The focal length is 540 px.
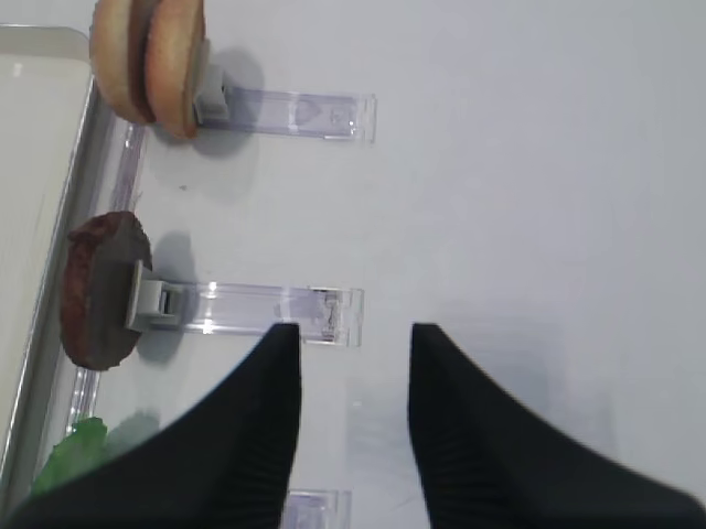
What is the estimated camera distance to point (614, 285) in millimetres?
371

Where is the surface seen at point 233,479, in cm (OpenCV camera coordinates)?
(-1.4, 2.7, 6.2)

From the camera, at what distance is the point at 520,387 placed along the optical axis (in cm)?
35.3

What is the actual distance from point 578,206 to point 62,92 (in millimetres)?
384

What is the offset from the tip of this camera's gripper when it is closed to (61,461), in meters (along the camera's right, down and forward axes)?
(-0.143, 0.079, 0.141)

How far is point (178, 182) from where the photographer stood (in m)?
0.38

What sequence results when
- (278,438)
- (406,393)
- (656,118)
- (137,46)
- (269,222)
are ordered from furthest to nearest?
(656,118), (269,222), (406,393), (137,46), (278,438)

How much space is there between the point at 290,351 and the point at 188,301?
27.5 cm

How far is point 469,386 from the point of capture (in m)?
0.09

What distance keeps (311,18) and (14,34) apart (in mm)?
216

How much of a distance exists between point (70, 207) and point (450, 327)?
0.27 m

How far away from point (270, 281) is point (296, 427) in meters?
0.26

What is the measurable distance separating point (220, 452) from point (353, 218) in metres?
0.31

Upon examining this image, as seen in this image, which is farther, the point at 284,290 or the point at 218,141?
the point at 218,141

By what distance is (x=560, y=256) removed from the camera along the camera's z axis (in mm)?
376

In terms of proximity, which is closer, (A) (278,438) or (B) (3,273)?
(A) (278,438)

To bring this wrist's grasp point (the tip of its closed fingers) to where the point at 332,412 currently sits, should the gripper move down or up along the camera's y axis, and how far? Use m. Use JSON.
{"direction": "down", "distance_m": 0.081}

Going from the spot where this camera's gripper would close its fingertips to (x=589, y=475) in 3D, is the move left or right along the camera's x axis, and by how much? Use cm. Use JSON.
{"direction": "right", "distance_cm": 2.8}

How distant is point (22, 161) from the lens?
1.260 feet

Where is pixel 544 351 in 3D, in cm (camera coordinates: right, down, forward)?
(12.5, 6.9, 35.9)

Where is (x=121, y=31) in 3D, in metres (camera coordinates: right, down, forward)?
(-0.132, -0.122, 0.306)

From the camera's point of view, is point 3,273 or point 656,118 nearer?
point 3,273

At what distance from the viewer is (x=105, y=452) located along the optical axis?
1.010 feet

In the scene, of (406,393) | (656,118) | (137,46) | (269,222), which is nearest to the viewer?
(137,46)

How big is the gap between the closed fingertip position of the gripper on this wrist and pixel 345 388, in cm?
23.7

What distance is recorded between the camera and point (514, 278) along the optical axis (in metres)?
0.37

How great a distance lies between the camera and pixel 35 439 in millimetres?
333
